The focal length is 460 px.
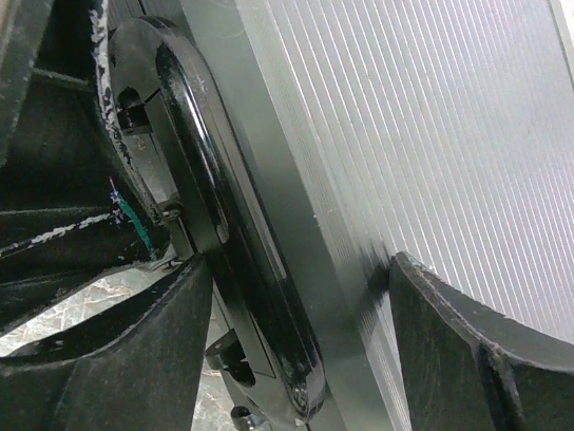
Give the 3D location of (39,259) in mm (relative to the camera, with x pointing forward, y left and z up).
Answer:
(118, 63, -11)

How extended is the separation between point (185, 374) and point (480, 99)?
0.501ft

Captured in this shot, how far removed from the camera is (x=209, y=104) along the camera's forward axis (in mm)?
123

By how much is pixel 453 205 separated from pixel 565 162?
85 millimetres

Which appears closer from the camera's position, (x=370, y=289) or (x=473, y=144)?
(x=370, y=289)

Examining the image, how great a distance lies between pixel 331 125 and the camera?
0.143 metres

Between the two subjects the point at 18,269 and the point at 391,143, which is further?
the point at 391,143

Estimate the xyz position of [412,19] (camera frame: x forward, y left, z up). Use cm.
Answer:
(16.5, -4.6, 7.2)

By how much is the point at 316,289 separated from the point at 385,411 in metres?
0.047

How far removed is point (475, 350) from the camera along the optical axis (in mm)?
73

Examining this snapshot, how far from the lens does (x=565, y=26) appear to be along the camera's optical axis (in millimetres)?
220

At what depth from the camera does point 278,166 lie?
133 millimetres

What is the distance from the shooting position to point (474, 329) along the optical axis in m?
0.082

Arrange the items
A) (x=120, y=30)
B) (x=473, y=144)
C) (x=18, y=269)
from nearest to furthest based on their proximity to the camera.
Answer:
(x=18, y=269) → (x=120, y=30) → (x=473, y=144)

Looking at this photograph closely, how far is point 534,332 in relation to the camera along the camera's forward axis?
0.269 feet

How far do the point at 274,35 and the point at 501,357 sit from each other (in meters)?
0.107

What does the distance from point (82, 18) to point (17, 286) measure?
0.070m

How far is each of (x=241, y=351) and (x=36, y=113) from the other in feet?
0.348

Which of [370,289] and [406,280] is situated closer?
[406,280]

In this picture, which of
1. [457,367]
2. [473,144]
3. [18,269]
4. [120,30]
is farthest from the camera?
[473,144]

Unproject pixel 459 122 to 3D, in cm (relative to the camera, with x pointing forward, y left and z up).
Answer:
(17.5, -6.8, 3.7)

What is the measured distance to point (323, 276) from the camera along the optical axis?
0.138m

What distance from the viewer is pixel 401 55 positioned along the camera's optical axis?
0.528 ft
